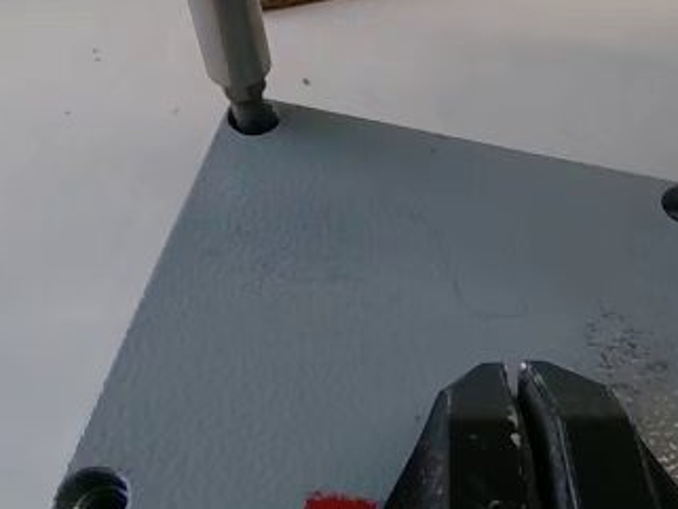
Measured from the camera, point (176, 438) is 9.9 cm away.
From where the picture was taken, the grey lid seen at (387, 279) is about 11.2 cm away.
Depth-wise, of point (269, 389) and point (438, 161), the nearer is point (269, 389).
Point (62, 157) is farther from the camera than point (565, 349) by 9.4 cm.
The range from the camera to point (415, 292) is 11.1 cm.
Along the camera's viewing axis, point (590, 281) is 11.2 cm out.
